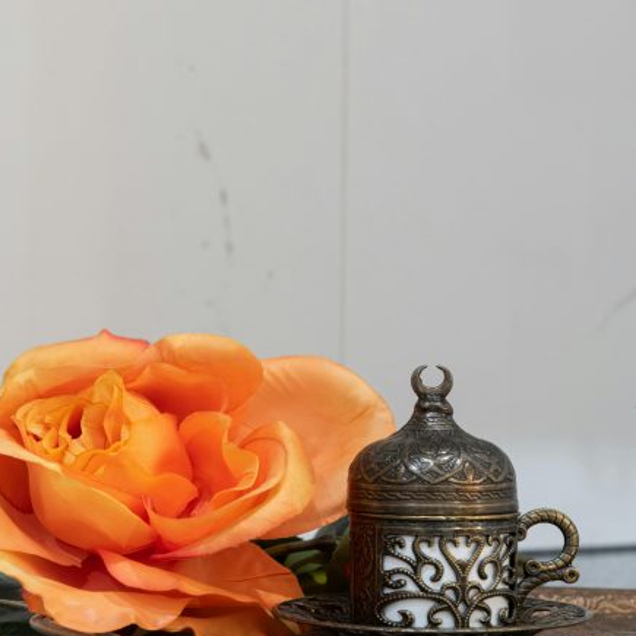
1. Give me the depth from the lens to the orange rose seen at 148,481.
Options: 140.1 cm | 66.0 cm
66.0 cm
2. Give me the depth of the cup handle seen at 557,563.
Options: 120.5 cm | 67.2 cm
67.2 cm
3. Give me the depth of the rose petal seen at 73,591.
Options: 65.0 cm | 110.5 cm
65.0 cm
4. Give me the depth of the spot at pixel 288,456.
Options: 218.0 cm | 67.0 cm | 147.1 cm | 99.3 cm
67.0 cm
